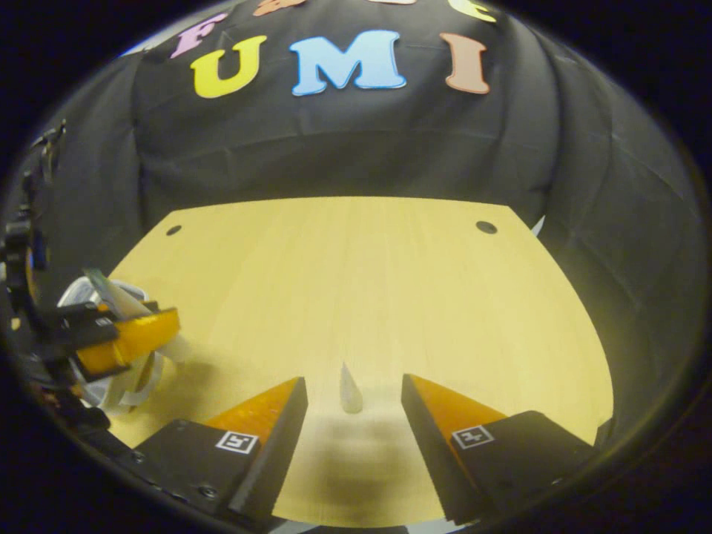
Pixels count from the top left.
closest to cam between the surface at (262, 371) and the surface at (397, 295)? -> Weighing the surface at (262, 371) against the surface at (397, 295) for camera distance, the nearer is the surface at (262, 371).
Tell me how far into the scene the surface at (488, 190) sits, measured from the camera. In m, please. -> The camera sees the surface at (488, 190) at a depth of 0.709 m.
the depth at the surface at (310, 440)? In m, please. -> The estimated depth of the surface at (310, 440) from the camera is 0.193 m.
